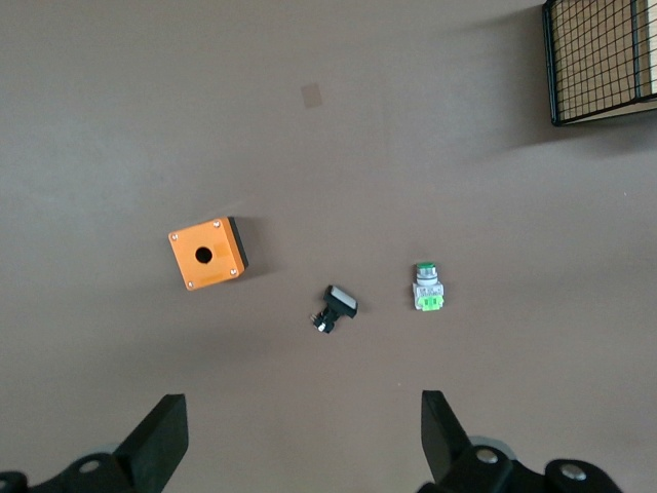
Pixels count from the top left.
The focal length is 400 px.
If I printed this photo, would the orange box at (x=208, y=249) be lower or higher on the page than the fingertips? Higher
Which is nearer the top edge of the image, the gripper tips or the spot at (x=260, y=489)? The gripper tips
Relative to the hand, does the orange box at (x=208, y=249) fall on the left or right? Left
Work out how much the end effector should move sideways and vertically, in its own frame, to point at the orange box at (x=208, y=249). Left 14.5 centimetres and up 3.5 centimetres
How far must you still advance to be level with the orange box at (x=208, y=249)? Around 34.1 centimetres
